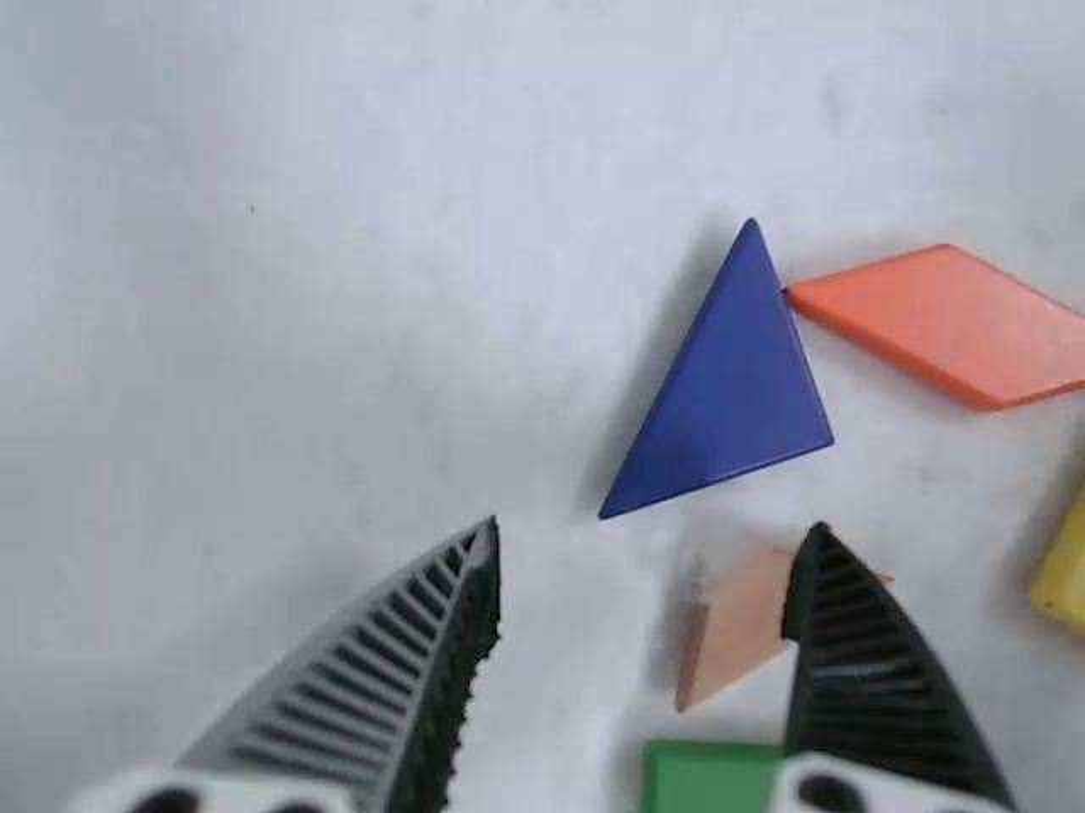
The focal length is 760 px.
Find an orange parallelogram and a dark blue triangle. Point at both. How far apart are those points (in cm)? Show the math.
Orange parallelogram: at (950, 324), depth ≈ 14.4 cm
Dark blue triangle: at (729, 390), depth ≈ 13.9 cm
Offset across the image ≈ 4.4 cm
Depth offset = 14.4 - 13.9 = 0.5 cm
Distance = √(offset across the image² + depth offset²) = √(4.4² + 0.5²) = 4.4 cm
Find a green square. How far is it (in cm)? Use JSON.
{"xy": [704, 778], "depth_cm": 13.7}
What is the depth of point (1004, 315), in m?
0.145
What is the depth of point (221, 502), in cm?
14.4
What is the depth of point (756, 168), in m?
0.150
